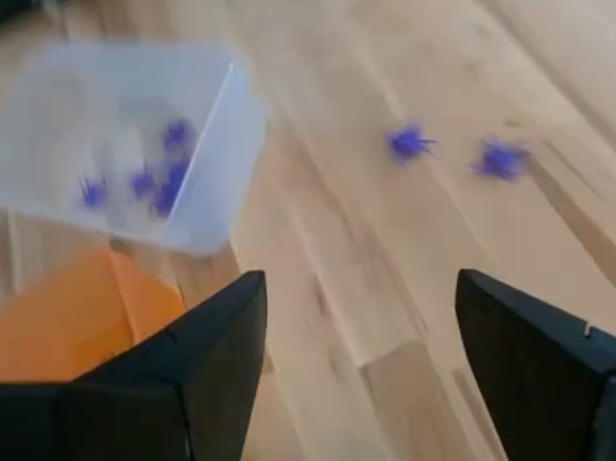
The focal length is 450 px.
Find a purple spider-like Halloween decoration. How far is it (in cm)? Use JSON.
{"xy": [165, 193], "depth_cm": 32.2}
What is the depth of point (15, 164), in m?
0.33
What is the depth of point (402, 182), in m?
0.27
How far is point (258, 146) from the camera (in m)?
0.31
